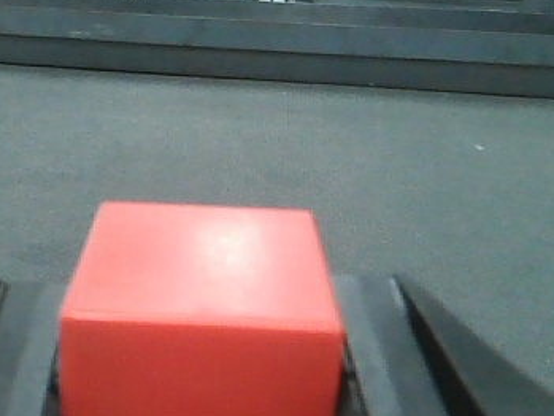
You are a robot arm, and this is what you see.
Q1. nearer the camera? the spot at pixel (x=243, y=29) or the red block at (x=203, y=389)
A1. red block at (x=203, y=389)

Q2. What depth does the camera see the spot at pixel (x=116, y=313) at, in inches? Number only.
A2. 3

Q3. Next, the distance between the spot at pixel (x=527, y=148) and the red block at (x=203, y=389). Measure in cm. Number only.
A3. 79

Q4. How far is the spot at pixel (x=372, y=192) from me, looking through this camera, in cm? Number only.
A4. 72

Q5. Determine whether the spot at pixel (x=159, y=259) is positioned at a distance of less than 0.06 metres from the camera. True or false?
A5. False

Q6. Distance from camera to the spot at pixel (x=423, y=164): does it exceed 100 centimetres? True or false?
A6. False

